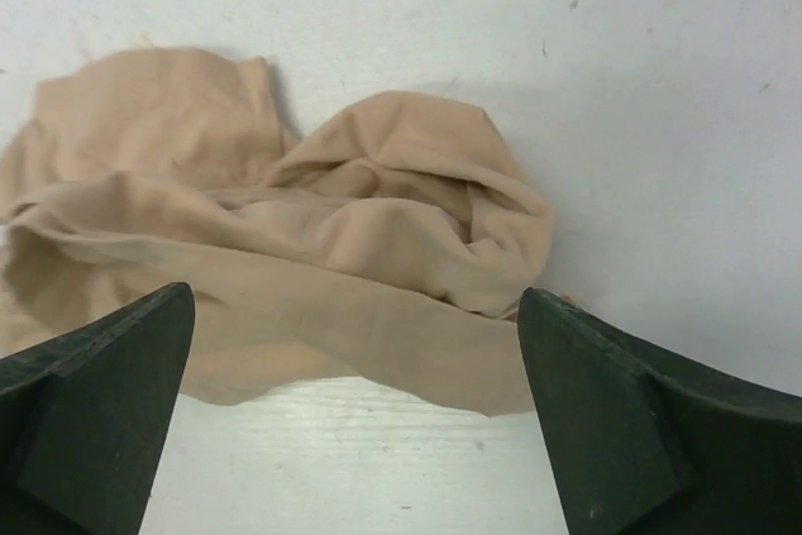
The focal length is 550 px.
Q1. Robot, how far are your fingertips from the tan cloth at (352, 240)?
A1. 0.088 metres.

